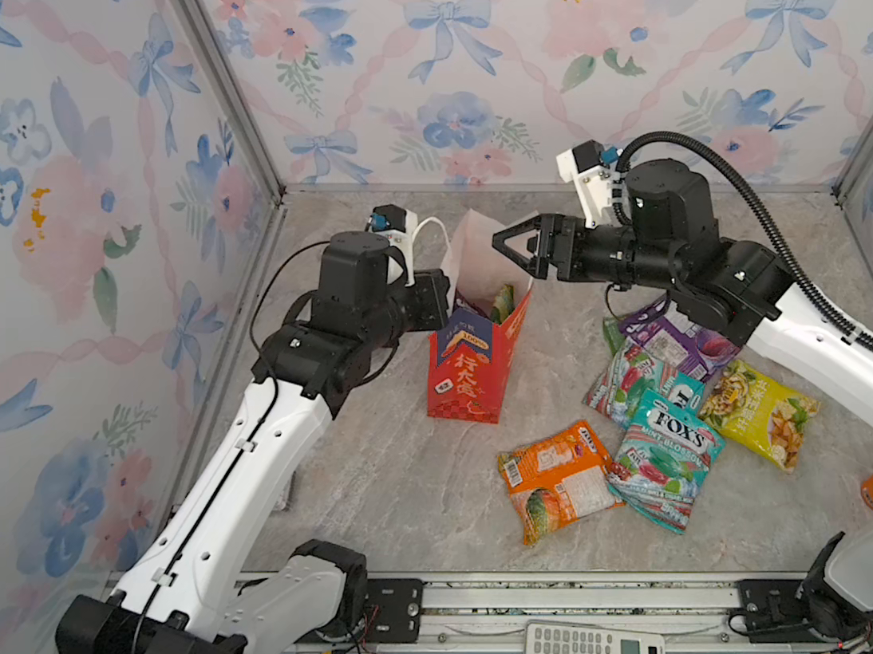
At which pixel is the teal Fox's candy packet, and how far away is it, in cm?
(667, 451), 85.2 cm
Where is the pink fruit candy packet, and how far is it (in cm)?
(626, 369), 93.4 cm
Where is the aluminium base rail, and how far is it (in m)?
(444, 632), 0.740 m
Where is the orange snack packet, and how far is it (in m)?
(566, 476), 0.840 m
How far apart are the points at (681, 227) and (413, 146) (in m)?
0.793
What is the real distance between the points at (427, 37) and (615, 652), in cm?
93.5
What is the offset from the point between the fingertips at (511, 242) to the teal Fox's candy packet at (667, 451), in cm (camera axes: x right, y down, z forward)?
21.8, 29.8, 18.0
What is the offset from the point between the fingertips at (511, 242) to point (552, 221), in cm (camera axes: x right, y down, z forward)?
4.2, -1.9, -8.9
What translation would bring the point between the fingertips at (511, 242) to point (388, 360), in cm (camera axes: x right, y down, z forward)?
-13.9, 13.4, -0.3
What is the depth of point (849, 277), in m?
1.095
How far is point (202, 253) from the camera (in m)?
1.006
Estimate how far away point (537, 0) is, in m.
0.967
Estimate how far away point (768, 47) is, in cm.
102.8
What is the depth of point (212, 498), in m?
0.435
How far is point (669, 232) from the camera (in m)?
0.526
